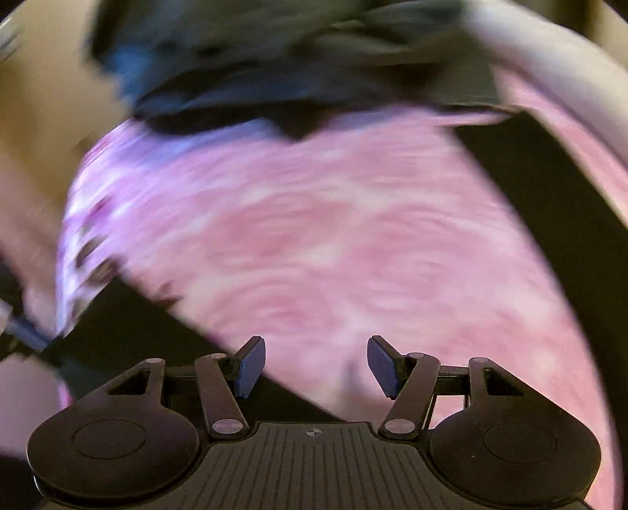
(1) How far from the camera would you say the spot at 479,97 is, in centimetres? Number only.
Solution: 28.2
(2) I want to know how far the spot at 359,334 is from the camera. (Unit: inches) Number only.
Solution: 7.3
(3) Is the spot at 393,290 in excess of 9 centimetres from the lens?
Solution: Yes
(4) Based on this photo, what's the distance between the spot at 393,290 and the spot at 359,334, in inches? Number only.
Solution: 1.5
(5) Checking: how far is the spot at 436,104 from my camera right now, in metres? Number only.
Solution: 0.296
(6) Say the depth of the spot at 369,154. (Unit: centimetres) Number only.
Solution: 27.0
